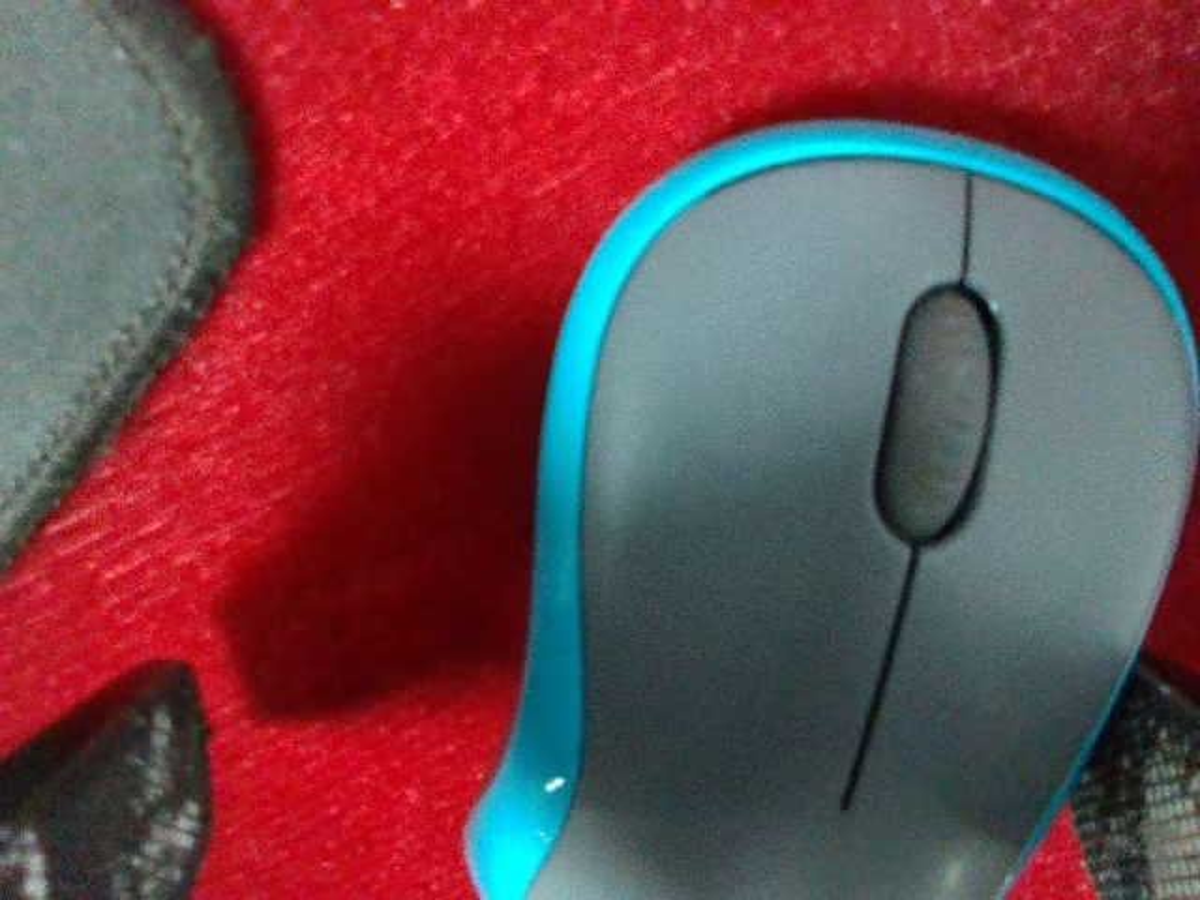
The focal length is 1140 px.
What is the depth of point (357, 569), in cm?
13.0
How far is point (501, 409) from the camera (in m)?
0.12
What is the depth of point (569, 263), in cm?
11.4
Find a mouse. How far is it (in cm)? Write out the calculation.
Position in the image: (869, 460)
Edge pixels: (538, 483), (1158, 596)
Size in the image = sqrt((1158 - 538)^2 + (596 - 483)^2) = 630 px
Physical size: about 5.6 cm
Distance from the camera = focal length * physical size / size in the image = 1140 * 5.6 / 630 = 10.1 cm
